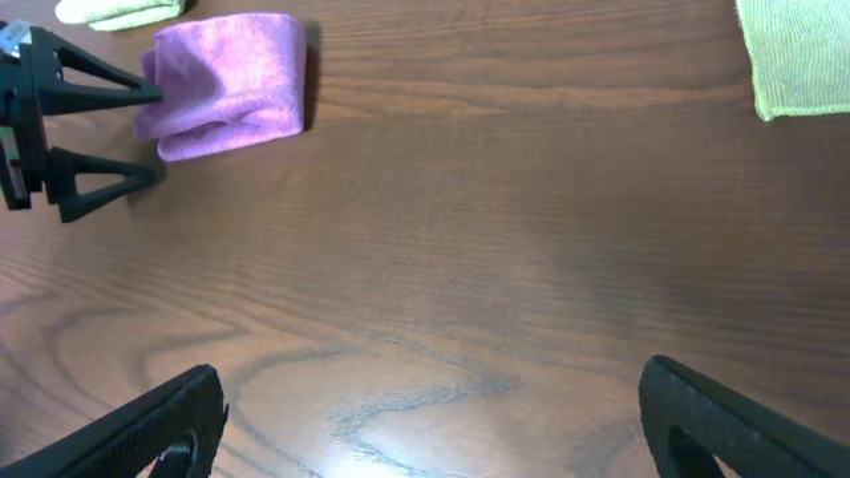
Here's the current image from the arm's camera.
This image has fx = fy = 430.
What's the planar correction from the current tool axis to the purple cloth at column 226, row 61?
Move the gripper 16.7 cm left and 5.6 cm up.

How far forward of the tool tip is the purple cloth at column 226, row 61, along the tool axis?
31.8 cm along the approach axis.

